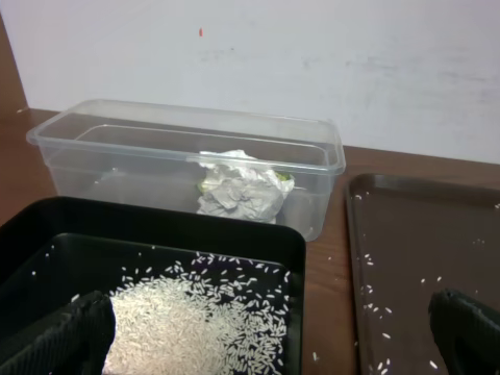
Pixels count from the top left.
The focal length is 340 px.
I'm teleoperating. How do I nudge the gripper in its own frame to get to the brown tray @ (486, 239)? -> right by 25.7 cm / down by 15.7 cm / forward by 26.2 cm
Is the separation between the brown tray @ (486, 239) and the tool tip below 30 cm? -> no
